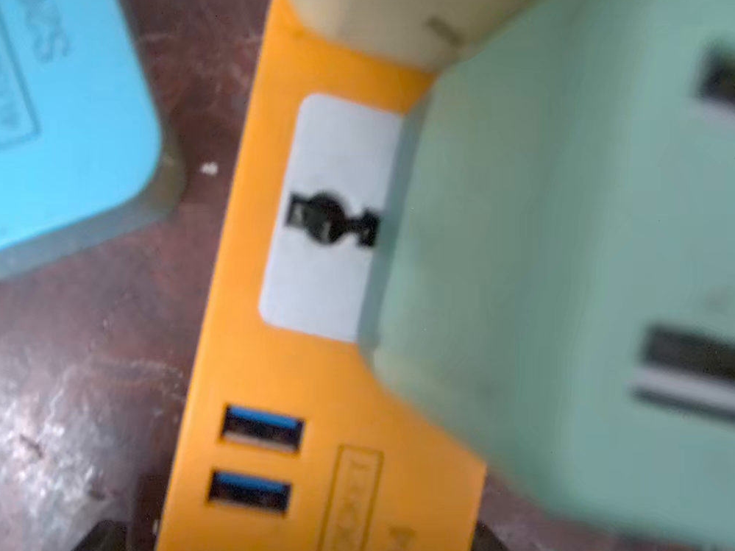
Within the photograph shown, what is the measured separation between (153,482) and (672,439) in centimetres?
9.5

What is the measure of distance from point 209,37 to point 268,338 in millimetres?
63

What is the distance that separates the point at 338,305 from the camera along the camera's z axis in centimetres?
7.7

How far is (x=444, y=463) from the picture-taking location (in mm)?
83

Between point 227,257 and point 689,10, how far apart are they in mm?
58

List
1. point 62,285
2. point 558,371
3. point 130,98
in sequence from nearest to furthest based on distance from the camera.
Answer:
1. point 558,371
2. point 130,98
3. point 62,285

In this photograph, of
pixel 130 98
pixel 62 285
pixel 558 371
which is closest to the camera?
pixel 558 371

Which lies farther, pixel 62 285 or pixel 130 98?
pixel 62 285

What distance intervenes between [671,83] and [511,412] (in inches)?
0.91

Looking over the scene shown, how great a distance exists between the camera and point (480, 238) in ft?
0.154

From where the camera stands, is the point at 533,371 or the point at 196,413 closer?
the point at 533,371

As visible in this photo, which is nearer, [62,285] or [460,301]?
[460,301]

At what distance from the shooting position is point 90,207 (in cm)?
6.7

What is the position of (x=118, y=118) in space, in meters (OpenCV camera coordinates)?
(-0.037, -0.022, 0.067)

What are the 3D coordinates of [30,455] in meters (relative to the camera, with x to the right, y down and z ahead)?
(-0.069, 0.034, 0.092)

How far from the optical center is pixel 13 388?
9.1 centimetres

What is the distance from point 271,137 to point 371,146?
0.016 metres

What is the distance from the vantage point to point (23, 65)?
6.3 cm

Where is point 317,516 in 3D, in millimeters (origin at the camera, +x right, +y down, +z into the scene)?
(-8, 35, 78)

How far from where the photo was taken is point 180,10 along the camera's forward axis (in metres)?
0.097

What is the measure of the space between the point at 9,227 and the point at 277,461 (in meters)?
0.051

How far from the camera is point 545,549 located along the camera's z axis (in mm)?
123

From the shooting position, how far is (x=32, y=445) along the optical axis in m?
0.092
